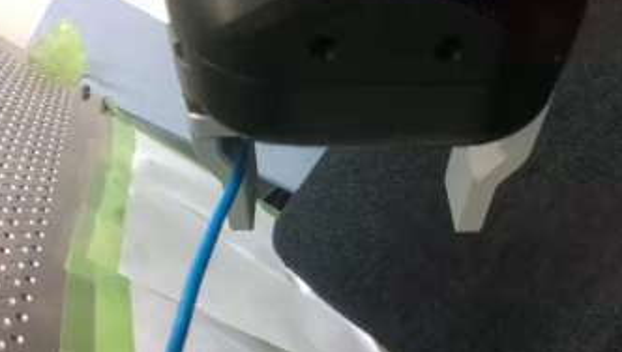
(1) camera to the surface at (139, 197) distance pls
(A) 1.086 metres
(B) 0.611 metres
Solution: B
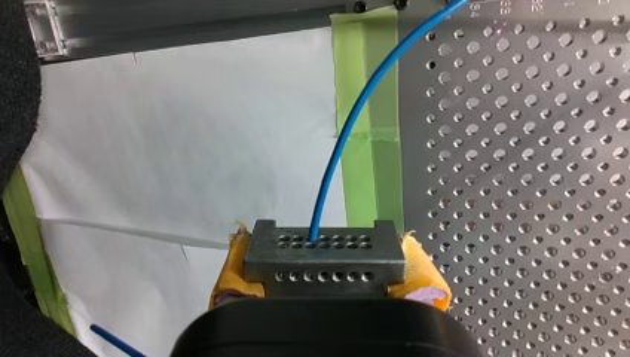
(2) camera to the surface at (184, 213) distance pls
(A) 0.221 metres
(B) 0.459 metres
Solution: B
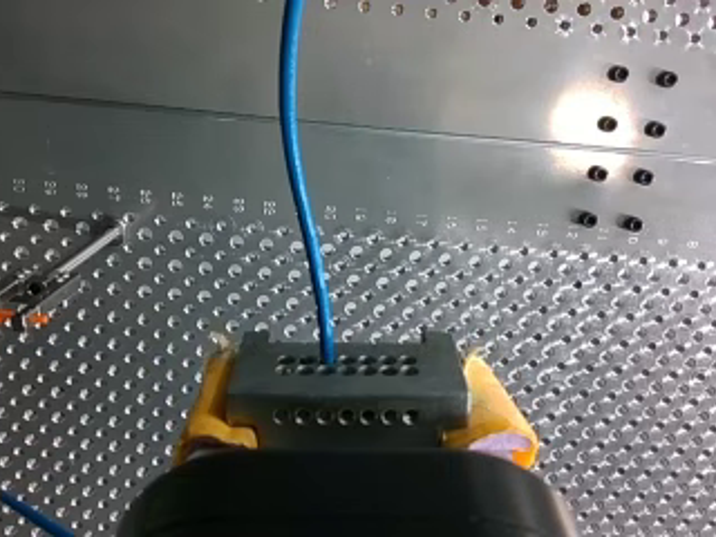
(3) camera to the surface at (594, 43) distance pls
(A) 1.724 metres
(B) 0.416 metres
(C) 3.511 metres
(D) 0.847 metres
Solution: B
